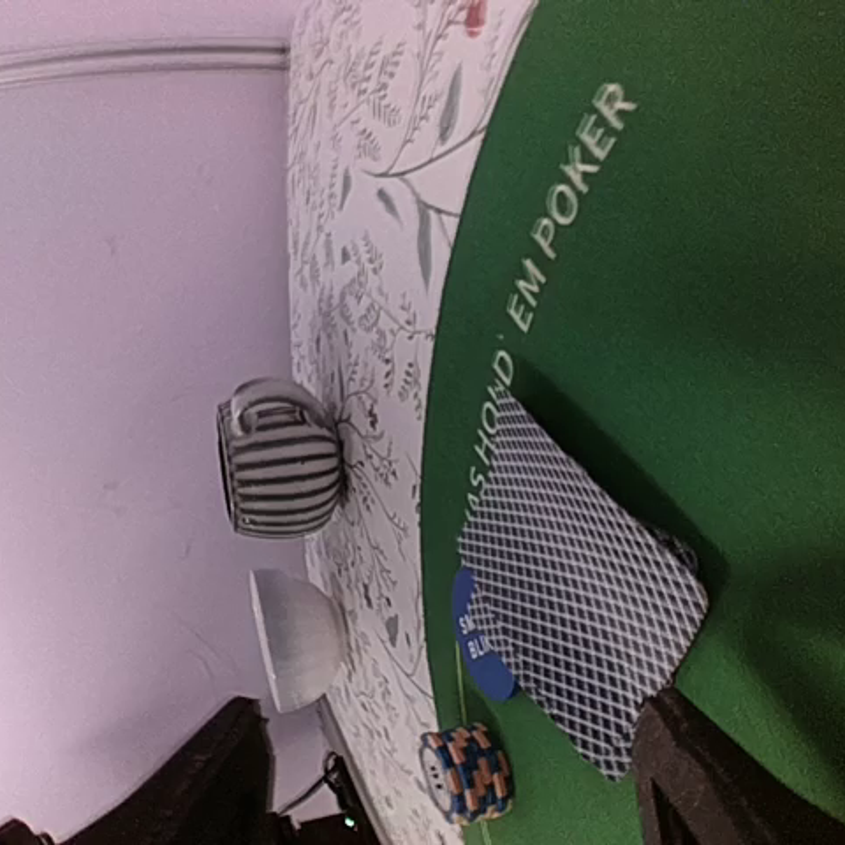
How far away is the round blue button from the hand's fingertips, in cm? Reply in plain English.
The separation between the fingertips and the round blue button measures 10.7 cm.
